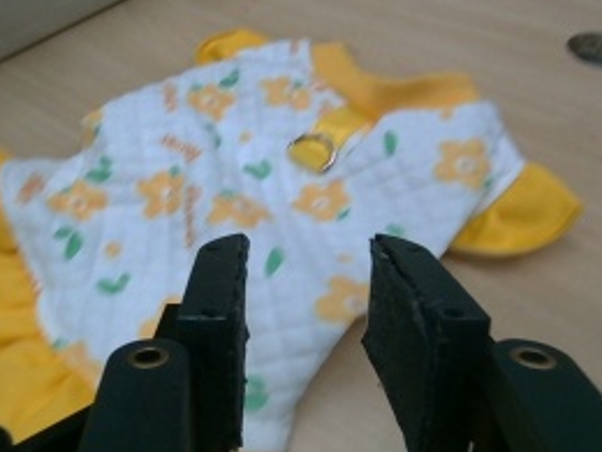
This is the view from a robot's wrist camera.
In this photo, does the dress seen at 239,209 lie less than 150 millimetres from the point the shot was taken from?
Answer: No
Let me check the distance from the dress seen at 239,209 to the surface at 549,149. In millimetres, please. No need to be exact. Reply in plain English.
Answer: Around 182 millimetres.
By what amount is the surface at 526,156 deeper than the surface at 283,351, in millimetres? No need to be exact. Reply in plain English.
Answer: The surface at 526,156 sits 105 millimetres further back.
Which sits closer to the camera, the surface at 188,63 or the surface at 221,91, in this frame? Reply in plain English.
Answer: the surface at 221,91
Range to the surface at 311,281, in millimetres? No need to be exact. Reply in plain English.
Answer: Looks like 203 millimetres.
Estimate the camera's range to the surface at 545,184. In millimetres, please. No need to be exact. Reply in plain English.
Answer: Around 244 millimetres.
